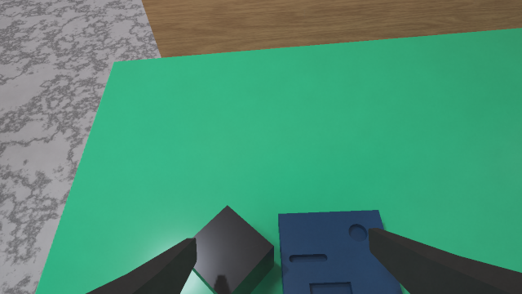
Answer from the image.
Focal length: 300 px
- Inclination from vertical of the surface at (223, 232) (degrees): 90
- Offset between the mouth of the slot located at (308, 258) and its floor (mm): 6
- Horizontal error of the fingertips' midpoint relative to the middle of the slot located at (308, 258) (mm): 22
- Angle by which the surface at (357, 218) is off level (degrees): 0
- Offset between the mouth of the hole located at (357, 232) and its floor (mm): 5
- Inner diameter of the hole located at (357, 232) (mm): 14
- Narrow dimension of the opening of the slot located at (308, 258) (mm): 5
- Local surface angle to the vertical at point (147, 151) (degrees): 90
